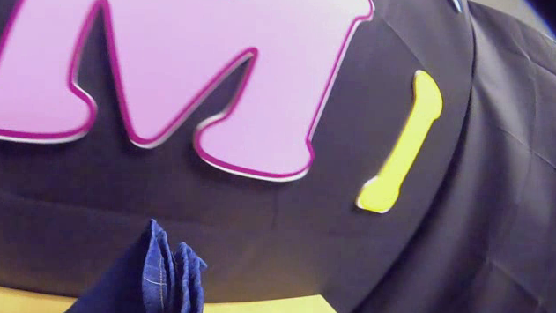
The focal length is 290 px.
[INFO] measured depth of the spot at pixel column 102, row 118 (m): 0.177
[INFO] viewer distance to the spot at pixel column 256, row 34 (m): 0.213
[INFO] the spot at pixel column 254, row 80 depth (m): 0.226
[INFO] farthest of the spot at pixel column 200, row 140 and the spot at pixel column 257, row 294: spot at pixel column 257, row 294
